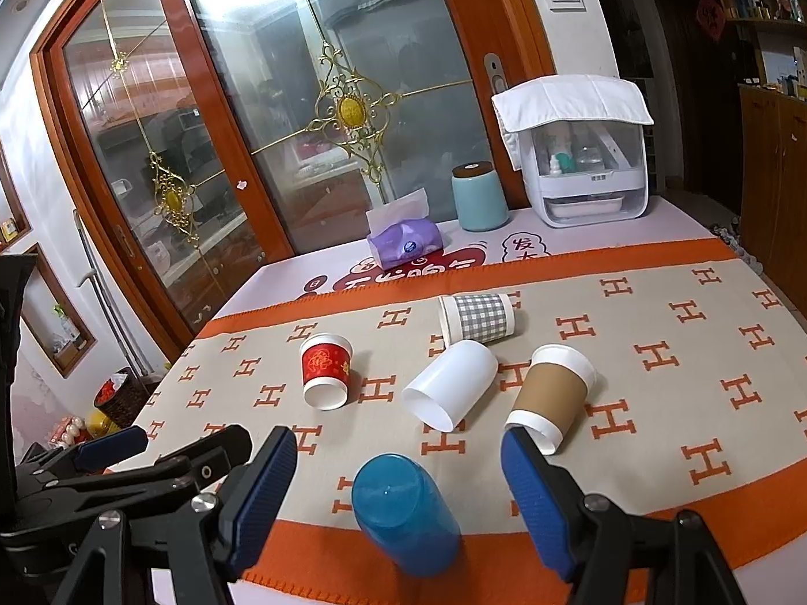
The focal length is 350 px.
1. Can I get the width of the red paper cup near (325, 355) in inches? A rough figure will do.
2 inches
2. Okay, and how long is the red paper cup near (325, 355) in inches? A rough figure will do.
4 inches
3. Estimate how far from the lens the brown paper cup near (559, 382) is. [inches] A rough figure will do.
11 inches
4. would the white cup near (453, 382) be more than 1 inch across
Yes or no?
Yes
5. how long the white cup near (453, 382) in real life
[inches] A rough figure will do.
4 inches
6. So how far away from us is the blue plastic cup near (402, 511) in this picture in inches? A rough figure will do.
8 inches
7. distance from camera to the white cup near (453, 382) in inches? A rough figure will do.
14 inches
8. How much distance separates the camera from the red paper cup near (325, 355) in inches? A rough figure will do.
17 inches
